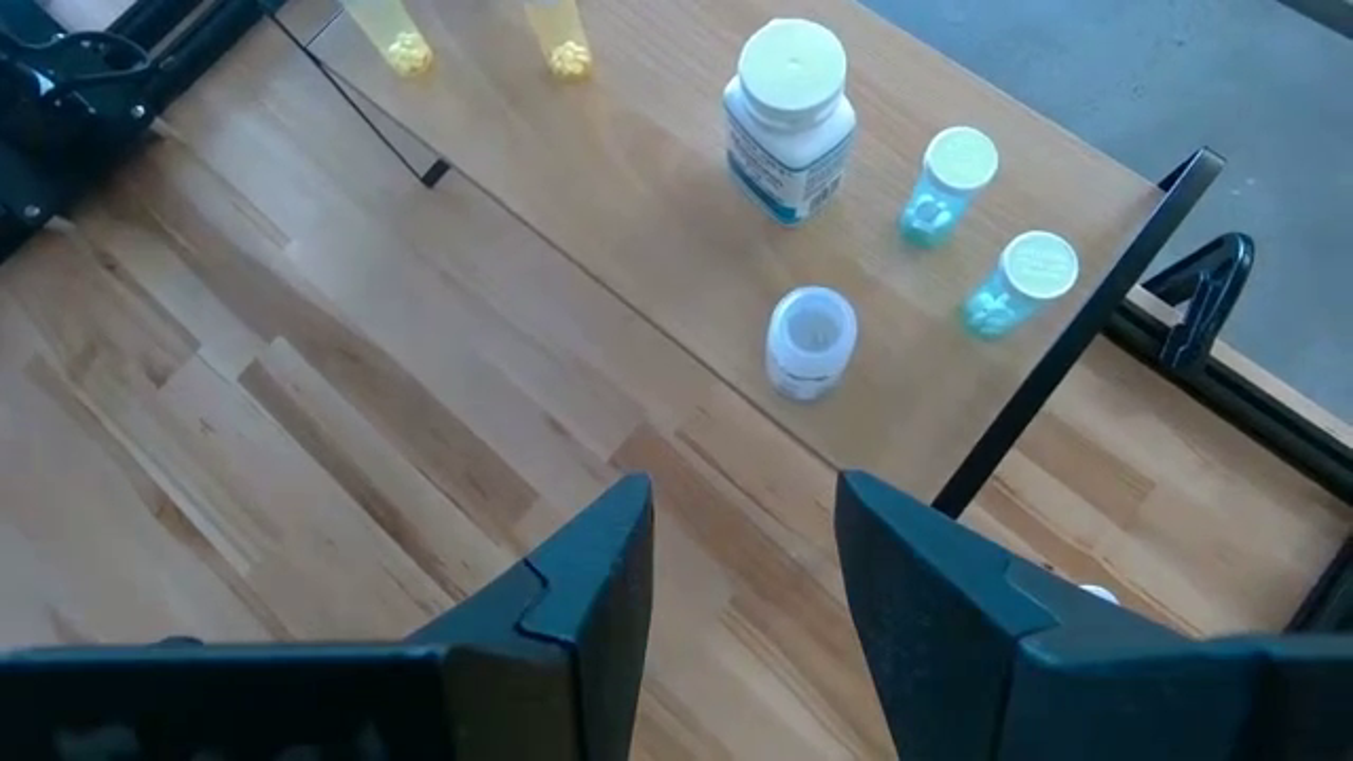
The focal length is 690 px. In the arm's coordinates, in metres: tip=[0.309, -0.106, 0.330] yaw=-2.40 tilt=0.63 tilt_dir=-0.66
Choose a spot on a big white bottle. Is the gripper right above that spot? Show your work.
Big white bottle: at (789, 98)
Where the gripper would land: (773, 546)
Offset right in the image ≈ 0.012 m
Offset up in the image ≈ 0.153 m
Image right, in the arm's axes = (cos(yaw), sin(yaw)) = (cos(-2.40), sin(-2.40)) = (-0.737, -0.675)
Image up, in the arm's axes = (-sin(yaw), cos(yaw)) = (0.675, -0.737)
Move = offset right * image right + offset up * image up = 0.012 * (-0.737, -0.675) + 0.153 * (0.675, -0.737) = (0.094, -0.121) m
Target = tip + move = (0.309, -0.106) + (0.094, -0.121) = (0.403, -0.227) m
Distance to move = sqrt(0.094^2 + (-0.121)^2) = 0.153 m
Lined up (within 0.02 m)? 0.153 >= 0.02, so no
